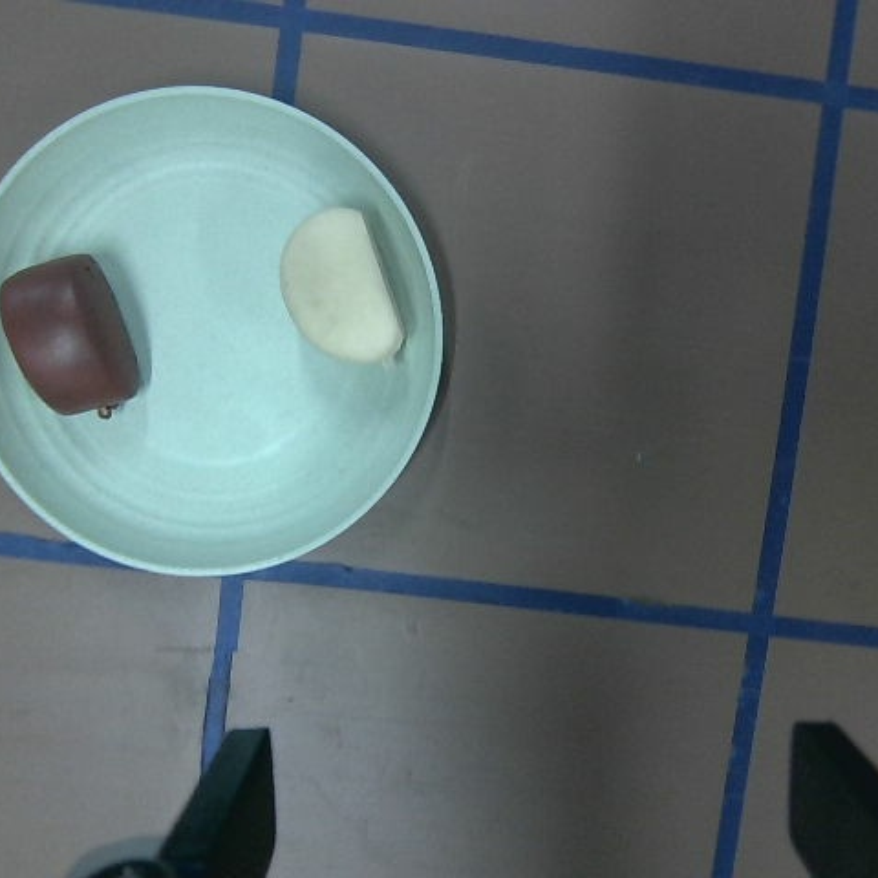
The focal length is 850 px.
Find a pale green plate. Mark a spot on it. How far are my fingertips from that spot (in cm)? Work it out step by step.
Where the fingertips would meet: at (525, 745), depth ≈ 16.0 cm
Pale green plate: at (255, 447), depth ≈ 37.3 cm
Ahead = object depth − fingertip depth = 37.3 − 16.0 = 21.3 cm
Right of the fingertips ≈ -10.4 cm
Down from the fingertips ≈ -5.4 cm
Distance = √(ahead² + right² + down²) = √(21.3² + (-10.4)² + (-5.4)²) = 24.3 cm
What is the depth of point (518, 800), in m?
0.389
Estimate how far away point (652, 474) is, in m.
0.383
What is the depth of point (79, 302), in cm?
33.1
